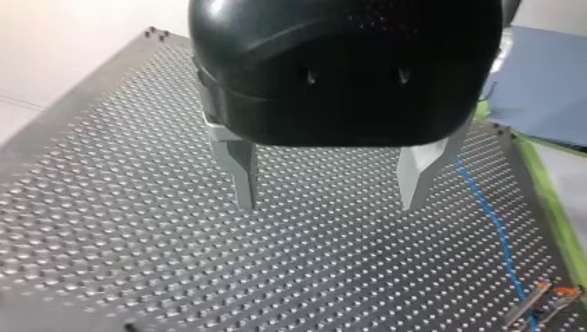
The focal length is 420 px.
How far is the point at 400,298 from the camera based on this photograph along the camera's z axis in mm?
497

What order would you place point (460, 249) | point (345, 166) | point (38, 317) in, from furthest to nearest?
point (345, 166)
point (460, 249)
point (38, 317)

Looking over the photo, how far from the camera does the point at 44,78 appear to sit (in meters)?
1.516

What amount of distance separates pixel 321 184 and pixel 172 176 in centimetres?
21.4

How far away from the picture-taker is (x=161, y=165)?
580mm

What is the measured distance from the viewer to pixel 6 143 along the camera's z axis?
0.542 meters

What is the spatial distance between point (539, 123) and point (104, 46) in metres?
1.208

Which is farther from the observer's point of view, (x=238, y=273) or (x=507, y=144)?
(x=507, y=144)

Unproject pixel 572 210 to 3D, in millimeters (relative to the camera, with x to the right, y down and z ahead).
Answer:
(479, 56, 737)

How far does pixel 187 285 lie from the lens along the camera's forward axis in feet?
1.458

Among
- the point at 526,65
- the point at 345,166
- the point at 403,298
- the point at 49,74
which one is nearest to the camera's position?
the point at 403,298

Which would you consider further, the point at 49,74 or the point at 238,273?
the point at 49,74

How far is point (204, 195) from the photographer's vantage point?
0.554 meters

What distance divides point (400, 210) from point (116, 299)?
396mm

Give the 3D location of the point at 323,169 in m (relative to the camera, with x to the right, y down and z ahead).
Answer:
(0.039, -0.015, 0.661)

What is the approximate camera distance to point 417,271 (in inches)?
21.04

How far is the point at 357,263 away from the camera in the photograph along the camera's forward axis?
0.525 meters

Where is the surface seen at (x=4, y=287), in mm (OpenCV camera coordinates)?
(-278, 102, 398)

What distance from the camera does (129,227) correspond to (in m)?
0.486

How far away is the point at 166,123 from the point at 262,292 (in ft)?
1.097

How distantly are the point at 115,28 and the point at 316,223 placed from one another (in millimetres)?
991

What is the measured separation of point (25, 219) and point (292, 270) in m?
0.300

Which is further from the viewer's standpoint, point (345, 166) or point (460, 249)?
point (345, 166)
